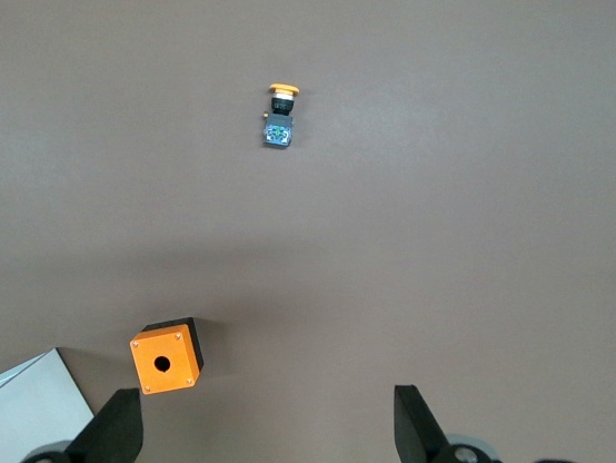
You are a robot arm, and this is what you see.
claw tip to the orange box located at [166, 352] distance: 45.0 centimetres
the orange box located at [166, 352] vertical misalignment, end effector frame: down 14.0 centimetres
